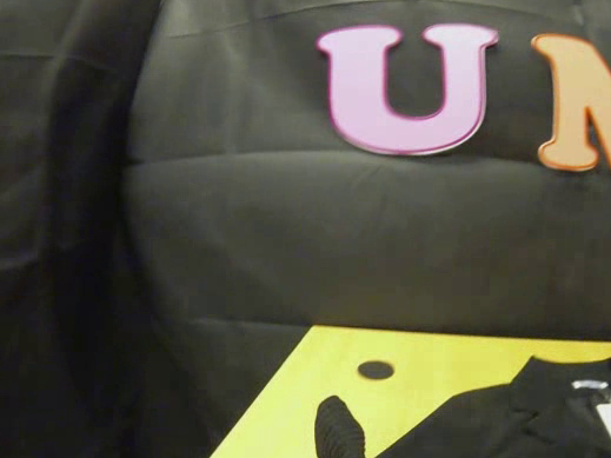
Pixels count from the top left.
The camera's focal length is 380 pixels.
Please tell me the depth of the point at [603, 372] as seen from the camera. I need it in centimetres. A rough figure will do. About 35 cm.
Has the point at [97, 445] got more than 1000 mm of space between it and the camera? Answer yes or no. No.
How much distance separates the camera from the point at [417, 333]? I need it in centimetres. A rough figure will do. 58 cm from the camera.
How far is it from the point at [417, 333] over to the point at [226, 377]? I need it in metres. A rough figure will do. That's roughly 0.41 m.
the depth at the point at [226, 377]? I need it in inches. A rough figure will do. It's roughly 28 in from the lens.
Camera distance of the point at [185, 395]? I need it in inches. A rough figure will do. I'd estimate 29 in.
